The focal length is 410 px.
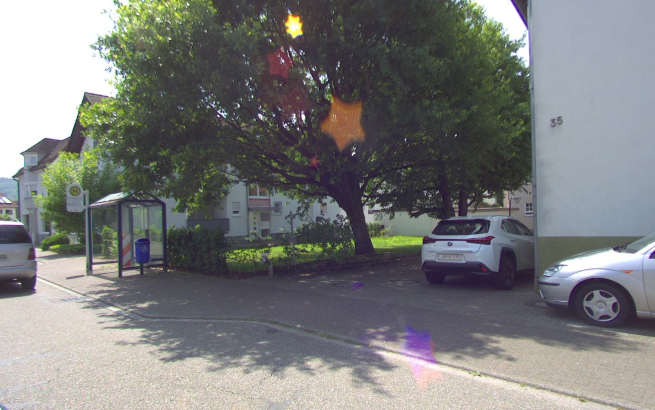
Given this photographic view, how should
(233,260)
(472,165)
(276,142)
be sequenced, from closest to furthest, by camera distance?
(233,260)
(276,142)
(472,165)

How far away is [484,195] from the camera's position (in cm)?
2283

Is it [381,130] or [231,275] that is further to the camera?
[381,130]

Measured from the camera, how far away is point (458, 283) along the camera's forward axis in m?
9.11

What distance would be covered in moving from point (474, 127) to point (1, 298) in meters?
14.4

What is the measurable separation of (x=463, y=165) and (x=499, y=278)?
10.3 meters

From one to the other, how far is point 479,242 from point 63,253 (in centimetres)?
2363

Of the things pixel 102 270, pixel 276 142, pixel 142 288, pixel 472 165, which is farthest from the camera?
pixel 472 165

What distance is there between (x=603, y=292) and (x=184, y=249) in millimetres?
11464

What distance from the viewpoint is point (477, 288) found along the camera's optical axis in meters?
8.40

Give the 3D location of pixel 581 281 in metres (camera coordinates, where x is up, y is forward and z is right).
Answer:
(-0.96, 5.28, 3.32)

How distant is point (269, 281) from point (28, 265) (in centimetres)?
570

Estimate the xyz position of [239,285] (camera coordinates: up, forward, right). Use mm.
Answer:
(-1846, 9579, -2076)

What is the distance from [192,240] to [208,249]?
126cm

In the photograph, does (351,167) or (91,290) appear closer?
(91,290)

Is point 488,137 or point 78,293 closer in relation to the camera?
point 78,293

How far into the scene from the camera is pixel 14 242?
9643mm

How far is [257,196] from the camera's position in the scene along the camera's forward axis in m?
31.0

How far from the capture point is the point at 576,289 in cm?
528

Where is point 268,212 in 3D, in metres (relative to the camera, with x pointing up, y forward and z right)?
(-0.61, 31.45, -4.55)

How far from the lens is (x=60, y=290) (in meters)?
10.7

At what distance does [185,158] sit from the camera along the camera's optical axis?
10402 millimetres

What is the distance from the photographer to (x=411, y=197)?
728 inches
